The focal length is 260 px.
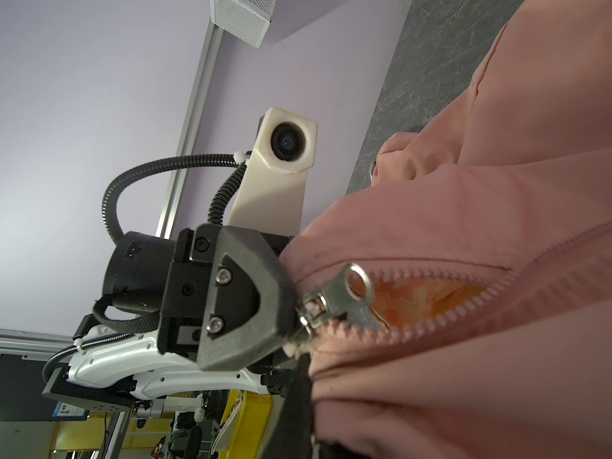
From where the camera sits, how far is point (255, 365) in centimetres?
13.7

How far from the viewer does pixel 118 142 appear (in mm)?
554

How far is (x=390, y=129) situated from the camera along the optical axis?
0.528 m

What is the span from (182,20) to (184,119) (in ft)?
0.597

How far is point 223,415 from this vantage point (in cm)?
7.5

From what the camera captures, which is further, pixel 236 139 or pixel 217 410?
pixel 236 139

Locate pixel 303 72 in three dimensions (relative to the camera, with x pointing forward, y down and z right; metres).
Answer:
(0.606, -0.352, -0.005)

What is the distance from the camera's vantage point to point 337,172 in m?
0.673

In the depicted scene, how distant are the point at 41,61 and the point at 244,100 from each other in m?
0.371

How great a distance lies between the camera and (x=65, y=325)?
24.45 inches

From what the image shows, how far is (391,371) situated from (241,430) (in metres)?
0.837

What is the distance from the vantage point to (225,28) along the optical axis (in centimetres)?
51.4

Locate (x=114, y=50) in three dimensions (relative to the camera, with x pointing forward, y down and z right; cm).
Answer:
(51.3, -33.4, -38.0)

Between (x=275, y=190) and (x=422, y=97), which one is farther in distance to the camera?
(x=422, y=97)

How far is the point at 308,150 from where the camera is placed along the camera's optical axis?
0.158 metres

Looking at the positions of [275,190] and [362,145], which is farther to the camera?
[362,145]

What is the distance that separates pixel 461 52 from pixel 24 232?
2.912 ft
